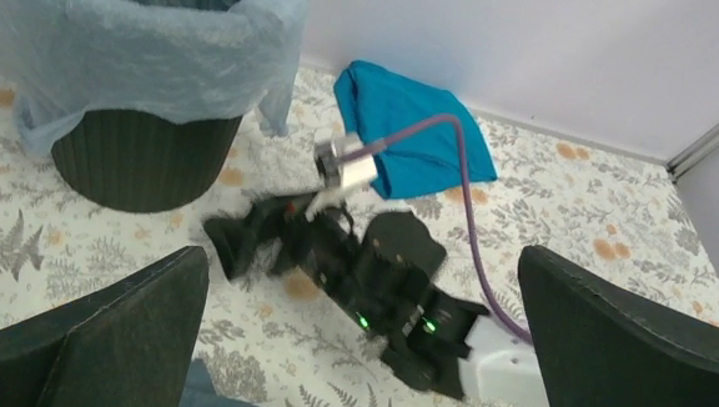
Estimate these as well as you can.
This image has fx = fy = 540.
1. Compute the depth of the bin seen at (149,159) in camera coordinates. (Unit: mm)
500 mm
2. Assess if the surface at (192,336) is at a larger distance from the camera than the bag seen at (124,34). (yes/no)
no
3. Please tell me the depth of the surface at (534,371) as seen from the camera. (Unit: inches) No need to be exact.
16 in
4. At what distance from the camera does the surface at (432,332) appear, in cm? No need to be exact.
46 cm
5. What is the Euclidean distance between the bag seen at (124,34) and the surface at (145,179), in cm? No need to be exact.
20 cm
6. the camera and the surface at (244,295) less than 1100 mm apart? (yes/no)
yes
